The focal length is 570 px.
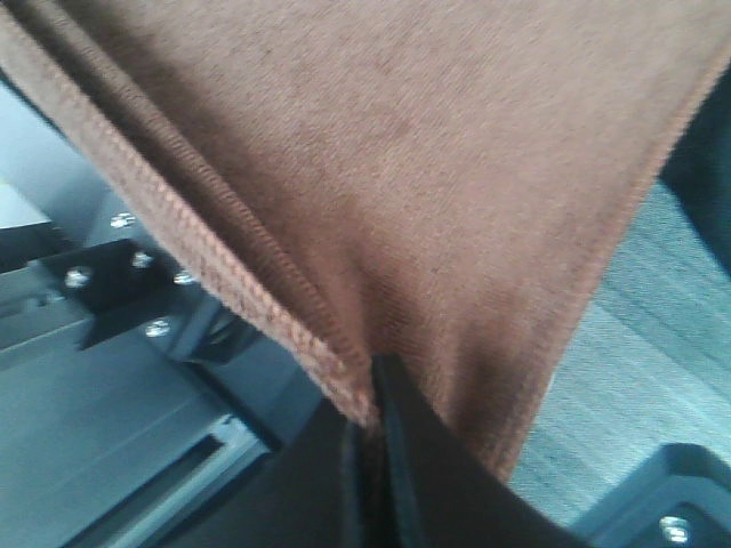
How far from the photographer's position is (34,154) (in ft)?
1.308

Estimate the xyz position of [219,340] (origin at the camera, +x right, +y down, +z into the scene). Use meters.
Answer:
(-0.091, 0.054, 0.356)

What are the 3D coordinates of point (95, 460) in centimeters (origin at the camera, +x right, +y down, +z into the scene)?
(-15.7, 12.0, 33.6)

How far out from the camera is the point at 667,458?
23.9 cm

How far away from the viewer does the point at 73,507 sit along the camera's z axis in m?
0.317

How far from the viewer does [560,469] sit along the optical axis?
3.419 ft

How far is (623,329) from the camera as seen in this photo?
92.3 centimetres

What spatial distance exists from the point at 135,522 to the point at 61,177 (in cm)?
23.0

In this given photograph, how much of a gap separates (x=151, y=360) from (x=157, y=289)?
103mm

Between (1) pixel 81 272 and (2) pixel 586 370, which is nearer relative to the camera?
(1) pixel 81 272

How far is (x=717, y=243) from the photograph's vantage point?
0.240m

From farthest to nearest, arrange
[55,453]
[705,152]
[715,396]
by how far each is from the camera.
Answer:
[715,396]
[55,453]
[705,152]

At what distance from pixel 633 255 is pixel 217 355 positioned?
725mm

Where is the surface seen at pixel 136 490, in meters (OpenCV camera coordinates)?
(-0.140, 0.145, 0.353)

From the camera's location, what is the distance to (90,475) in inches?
13.05

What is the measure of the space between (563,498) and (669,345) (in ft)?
1.179

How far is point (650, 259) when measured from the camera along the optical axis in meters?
0.877

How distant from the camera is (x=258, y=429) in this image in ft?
1.246

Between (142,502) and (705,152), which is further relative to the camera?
(142,502)

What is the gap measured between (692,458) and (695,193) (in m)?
0.108

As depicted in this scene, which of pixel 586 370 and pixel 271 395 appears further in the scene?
pixel 586 370

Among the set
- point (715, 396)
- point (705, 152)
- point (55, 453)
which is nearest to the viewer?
point (705, 152)

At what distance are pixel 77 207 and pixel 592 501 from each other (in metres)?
1.002
